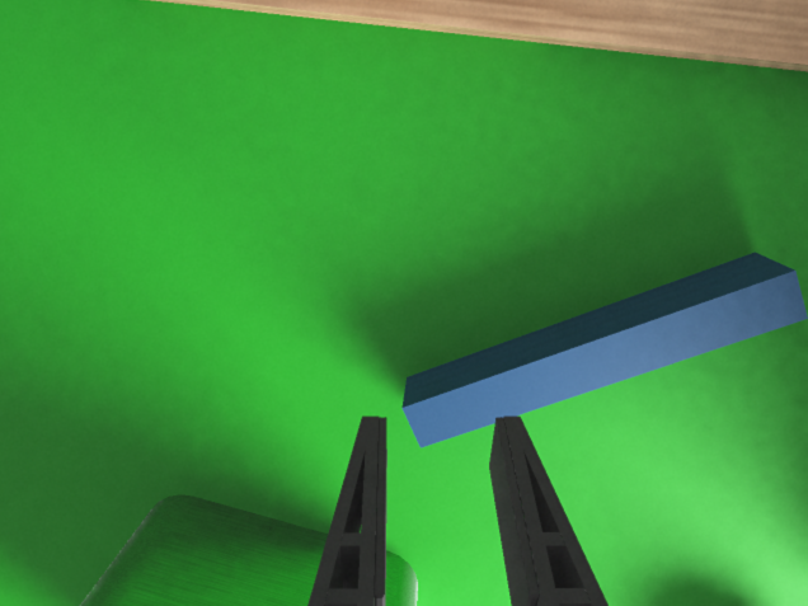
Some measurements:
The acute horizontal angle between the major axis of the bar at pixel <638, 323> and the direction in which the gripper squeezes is 23 deg.
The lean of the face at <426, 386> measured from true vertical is 0 deg.
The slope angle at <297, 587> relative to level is 90 deg.
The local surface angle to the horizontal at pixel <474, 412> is 0 deg.
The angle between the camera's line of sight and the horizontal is 72 deg.
